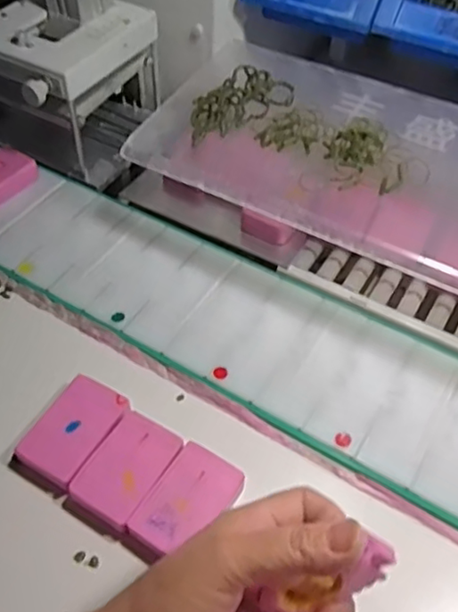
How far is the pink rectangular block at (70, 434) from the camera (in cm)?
41.2
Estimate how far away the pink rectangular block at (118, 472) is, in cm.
39.2
